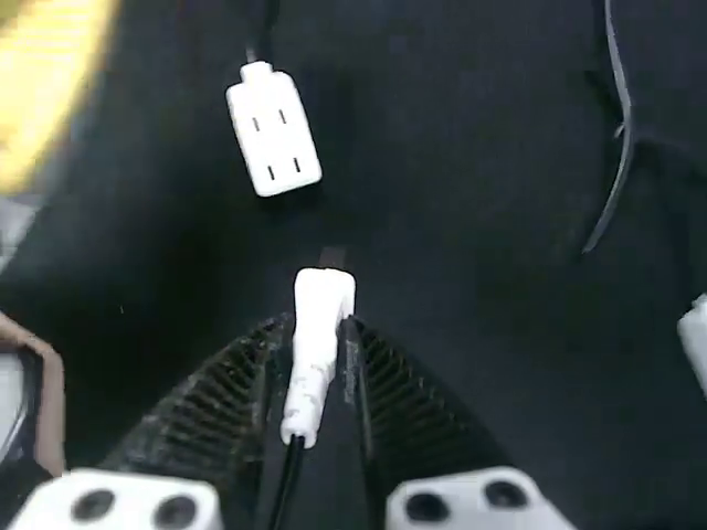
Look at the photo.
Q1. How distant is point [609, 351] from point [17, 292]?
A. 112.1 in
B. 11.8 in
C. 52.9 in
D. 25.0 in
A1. B

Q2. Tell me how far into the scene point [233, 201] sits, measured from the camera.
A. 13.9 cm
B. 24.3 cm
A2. B

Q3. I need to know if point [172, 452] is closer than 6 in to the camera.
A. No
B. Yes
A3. B

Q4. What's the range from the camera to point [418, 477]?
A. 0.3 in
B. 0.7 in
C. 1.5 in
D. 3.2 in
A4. D

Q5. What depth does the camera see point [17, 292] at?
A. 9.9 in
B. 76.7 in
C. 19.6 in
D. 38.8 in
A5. A

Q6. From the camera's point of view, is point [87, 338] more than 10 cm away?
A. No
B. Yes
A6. B

